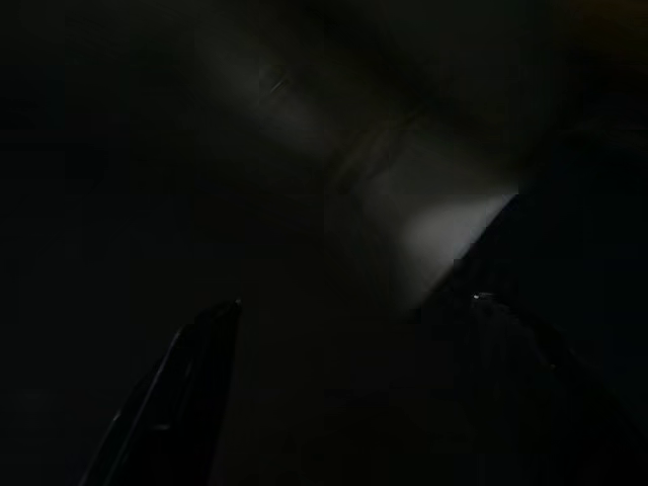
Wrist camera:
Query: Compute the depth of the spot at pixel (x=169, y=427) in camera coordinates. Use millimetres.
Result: 68 mm.
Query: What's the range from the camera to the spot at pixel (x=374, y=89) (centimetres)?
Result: I'd estimate 82.4 cm.
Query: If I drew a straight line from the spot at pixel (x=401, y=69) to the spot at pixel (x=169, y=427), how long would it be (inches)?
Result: Around 32.8 in, point to point.
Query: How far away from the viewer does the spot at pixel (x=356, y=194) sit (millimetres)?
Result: 869 mm.
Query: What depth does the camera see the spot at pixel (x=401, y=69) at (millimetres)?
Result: I'd estimate 800 mm.
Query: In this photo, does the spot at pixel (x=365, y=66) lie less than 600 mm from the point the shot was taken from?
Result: no
